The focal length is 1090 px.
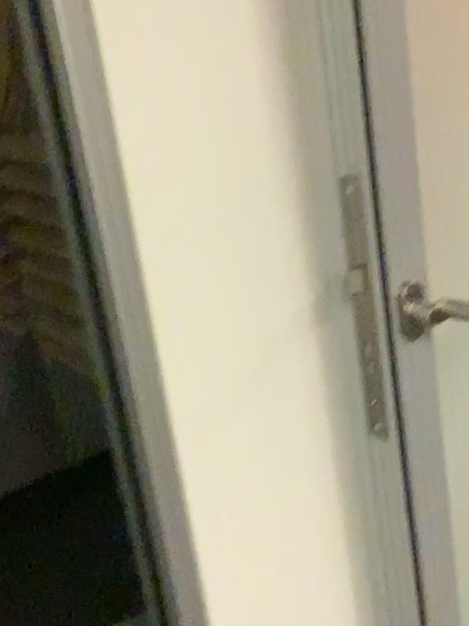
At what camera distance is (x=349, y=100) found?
115 cm

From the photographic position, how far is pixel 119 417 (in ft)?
4.17

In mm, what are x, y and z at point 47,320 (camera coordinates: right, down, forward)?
(-543, 22, 3150)

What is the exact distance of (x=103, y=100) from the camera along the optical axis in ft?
3.78

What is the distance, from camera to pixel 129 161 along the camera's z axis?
3.92ft

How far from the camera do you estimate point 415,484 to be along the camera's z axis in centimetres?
136

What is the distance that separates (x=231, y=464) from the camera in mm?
1373

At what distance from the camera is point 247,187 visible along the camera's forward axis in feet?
4.26

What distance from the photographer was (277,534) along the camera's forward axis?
4.74 feet

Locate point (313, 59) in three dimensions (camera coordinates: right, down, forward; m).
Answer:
(0.09, -0.28, 1.21)

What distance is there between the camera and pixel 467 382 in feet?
5.28

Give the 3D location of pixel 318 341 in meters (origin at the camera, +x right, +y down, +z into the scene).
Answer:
(0.11, 0.04, 1.42)
